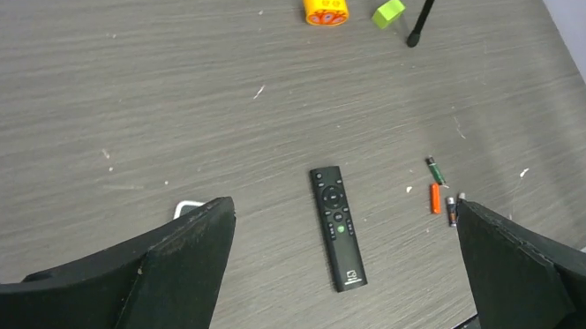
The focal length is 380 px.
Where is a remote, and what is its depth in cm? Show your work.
Position in the image: (336, 224)
Edges: (324, 168), (352, 289)
Size in pixels = √((352 − 324)² + (289 − 168)²) = 124 px
Physical size ≈ 15.0 cm
Distance from the camera = focal length × physical size ÷ size in pixels = 380 × 15.0 ÷ 124 = 46.0 cm
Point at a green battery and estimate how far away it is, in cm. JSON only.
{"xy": [430, 160], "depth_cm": 56.2}
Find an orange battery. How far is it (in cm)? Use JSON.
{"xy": [435, 186], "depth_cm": 54.8}
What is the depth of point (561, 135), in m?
0.709
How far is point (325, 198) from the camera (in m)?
0.468
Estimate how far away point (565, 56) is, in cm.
79.3
